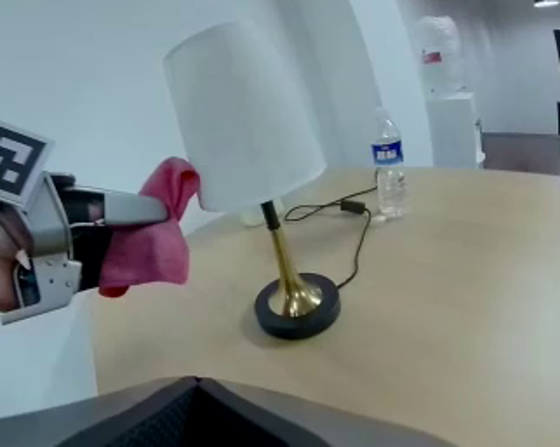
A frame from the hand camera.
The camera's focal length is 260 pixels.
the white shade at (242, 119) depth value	9.1 in
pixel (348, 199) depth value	30.2 in
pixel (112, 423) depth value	2.1 in
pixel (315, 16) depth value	43.2 in
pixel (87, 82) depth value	23.8 in
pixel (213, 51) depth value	8.4 in
